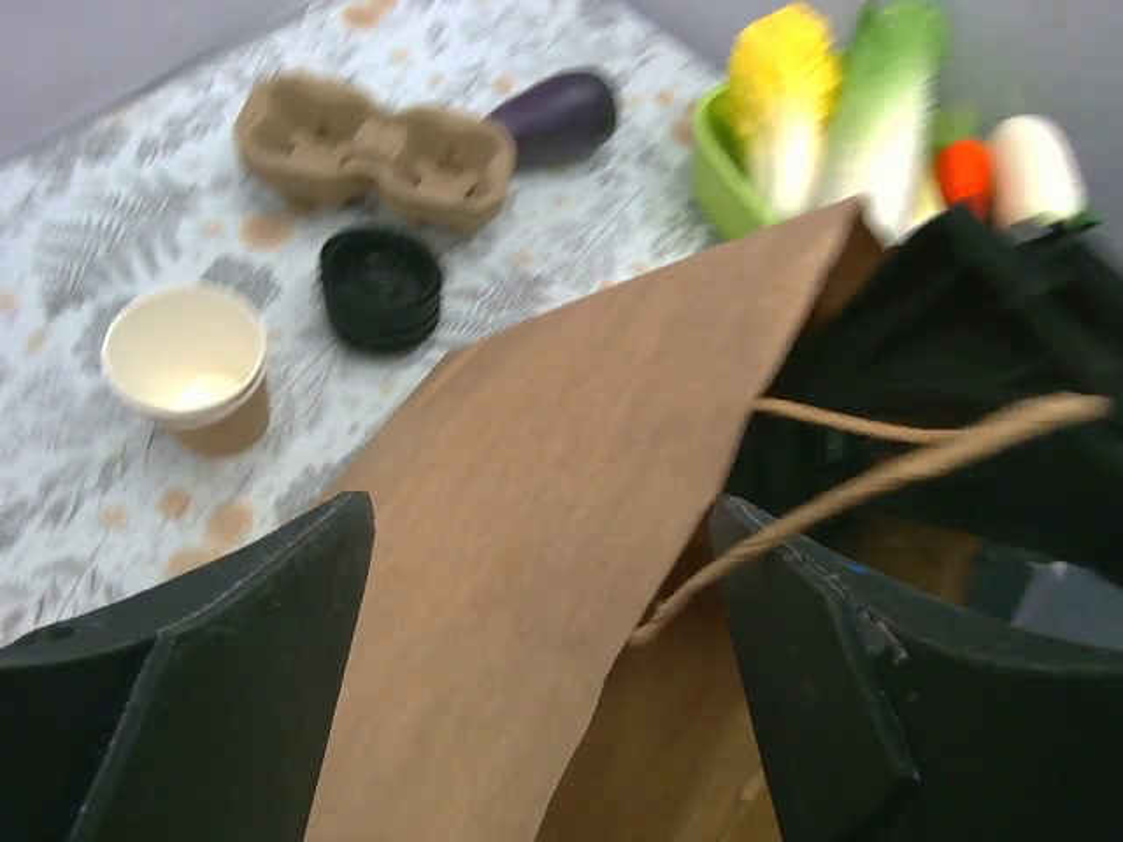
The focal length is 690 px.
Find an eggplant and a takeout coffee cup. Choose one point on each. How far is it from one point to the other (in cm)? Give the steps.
Eggplant: at (558, 121), depth ~ 60.4 cm
Takeout coffee cup: at (185, 346), depth ~ 43.8 cm
Offset across the image ~ 32.5 cm
Depth offset = 60.4 - 43.8 = 16.6 cm
Total distance = sqrt(offset across the image**2 + depth offset**2) = sqrt(32.5**2 + 16.6**2) = 36.5 cm
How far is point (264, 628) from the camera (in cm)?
9.4
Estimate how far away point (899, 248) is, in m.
0.21
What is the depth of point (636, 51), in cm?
75.7
